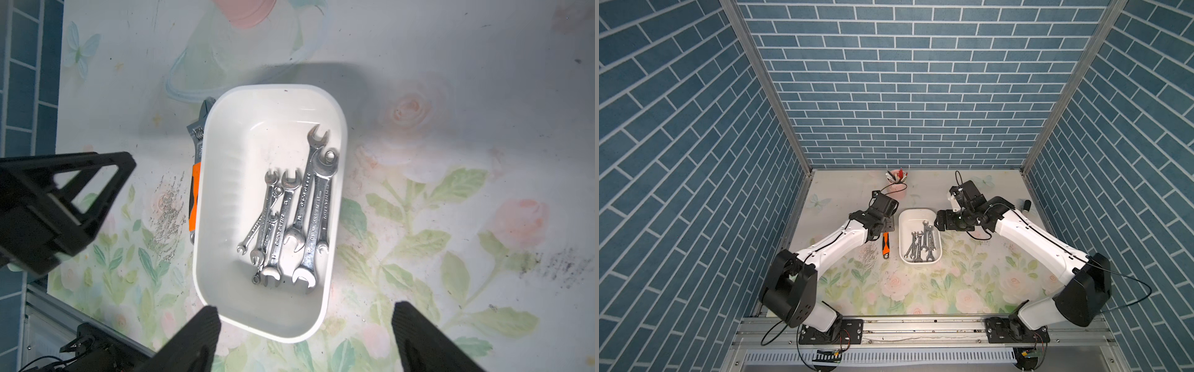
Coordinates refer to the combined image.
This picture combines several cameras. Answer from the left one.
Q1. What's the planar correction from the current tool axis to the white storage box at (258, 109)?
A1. 54 mm to the left and 54 mm up to line up with the white storage box at (258, 109).

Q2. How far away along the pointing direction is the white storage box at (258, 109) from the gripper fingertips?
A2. Approx. 221 mm.

